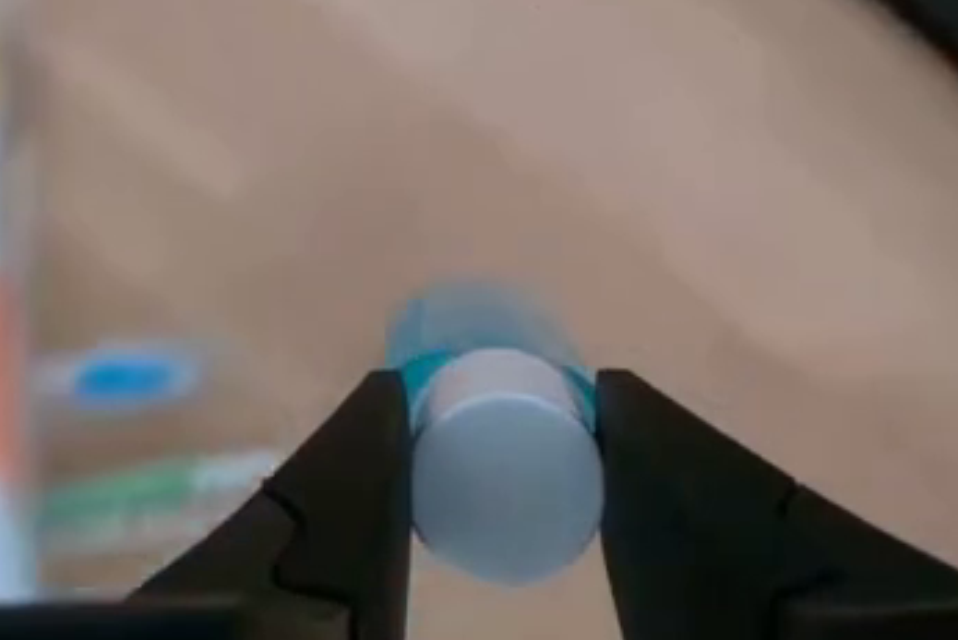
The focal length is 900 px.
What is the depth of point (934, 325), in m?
0.264
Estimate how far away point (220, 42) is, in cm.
24.0
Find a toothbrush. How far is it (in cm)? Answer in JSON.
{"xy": [1, 555], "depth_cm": 23.5}
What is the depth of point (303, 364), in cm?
24.4
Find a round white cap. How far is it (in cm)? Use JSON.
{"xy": [505, 461], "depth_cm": 9.6}
